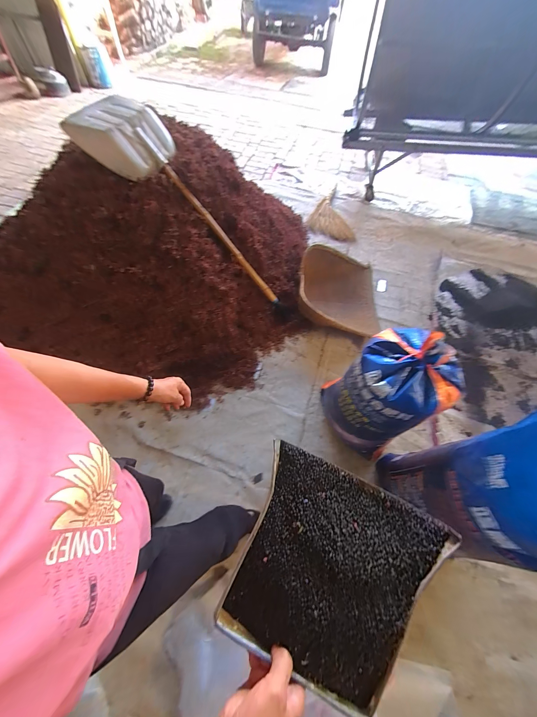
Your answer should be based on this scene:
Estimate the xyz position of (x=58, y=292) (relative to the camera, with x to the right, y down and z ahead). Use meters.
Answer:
(-0.967, -0.304, 1.183)

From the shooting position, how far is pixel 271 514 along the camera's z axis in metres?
0.353

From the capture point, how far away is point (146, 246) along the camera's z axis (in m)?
1.171

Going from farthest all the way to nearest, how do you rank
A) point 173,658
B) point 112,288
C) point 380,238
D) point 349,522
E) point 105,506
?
point 380,238, point 112,288, point 173,658, point 349,522, point 105,506

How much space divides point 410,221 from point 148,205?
196.8cm

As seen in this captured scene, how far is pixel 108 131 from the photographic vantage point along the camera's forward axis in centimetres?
101.0

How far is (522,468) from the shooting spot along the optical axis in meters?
0.556

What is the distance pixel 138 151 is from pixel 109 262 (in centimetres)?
46.9

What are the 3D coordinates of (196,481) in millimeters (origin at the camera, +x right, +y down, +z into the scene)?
(-328, 558, 1165)

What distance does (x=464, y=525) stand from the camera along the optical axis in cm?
68.2

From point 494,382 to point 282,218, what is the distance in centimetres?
163.8

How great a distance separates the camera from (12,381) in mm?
240

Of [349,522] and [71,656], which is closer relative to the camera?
[71,656]

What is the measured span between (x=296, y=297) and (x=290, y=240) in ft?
1.692

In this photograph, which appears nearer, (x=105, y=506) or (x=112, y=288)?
(x=105, y=506)

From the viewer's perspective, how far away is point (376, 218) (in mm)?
2104

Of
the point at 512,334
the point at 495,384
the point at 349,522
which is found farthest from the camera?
the point at 512,334

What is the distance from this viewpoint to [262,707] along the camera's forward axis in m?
0.264

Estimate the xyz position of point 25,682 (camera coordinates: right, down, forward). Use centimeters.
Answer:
(-17.0, 22.6, 17.9)

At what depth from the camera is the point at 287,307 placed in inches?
60.06

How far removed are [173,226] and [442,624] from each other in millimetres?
1944

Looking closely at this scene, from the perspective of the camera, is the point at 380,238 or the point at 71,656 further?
the point at 380,238

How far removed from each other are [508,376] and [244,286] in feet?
5.225
